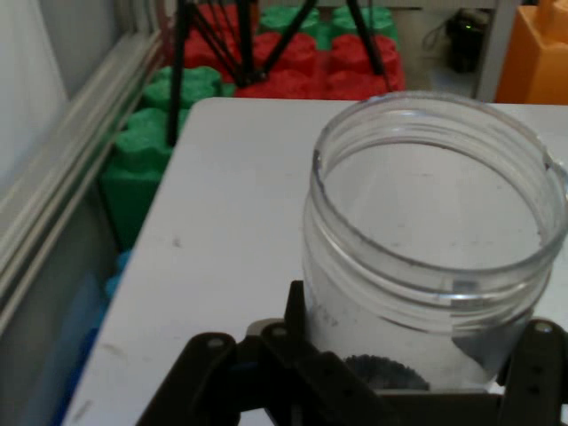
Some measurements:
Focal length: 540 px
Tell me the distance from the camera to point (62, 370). The picture puts point (62, 370) at a depth of 81.8 centimetres.
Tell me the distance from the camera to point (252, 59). The picture puts point (252, 59) at a depth of 87.2 centimetres.
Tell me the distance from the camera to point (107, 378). The picture puts point (107, 378) at a depth of 41.5 centimetres.
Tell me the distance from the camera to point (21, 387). The picture puts point (21, 387) at a depth of 70.3 centimetres.
